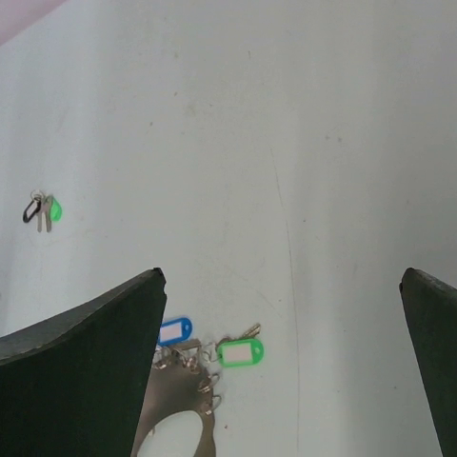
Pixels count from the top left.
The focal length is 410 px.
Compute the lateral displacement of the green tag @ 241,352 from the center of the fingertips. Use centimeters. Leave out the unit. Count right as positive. -3.8
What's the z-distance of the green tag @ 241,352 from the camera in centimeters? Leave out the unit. 36.3
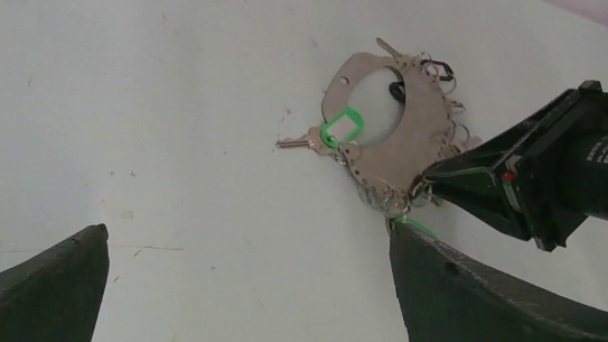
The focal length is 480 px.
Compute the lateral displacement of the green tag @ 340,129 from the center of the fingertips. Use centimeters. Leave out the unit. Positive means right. 7.3
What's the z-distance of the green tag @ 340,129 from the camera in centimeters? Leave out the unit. 39.4
